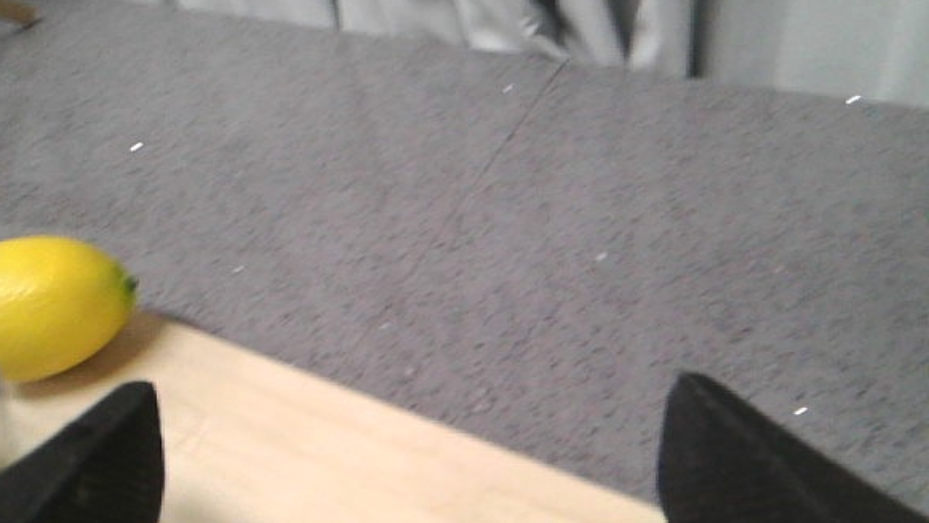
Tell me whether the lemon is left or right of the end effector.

Left

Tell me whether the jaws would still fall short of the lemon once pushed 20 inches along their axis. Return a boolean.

False

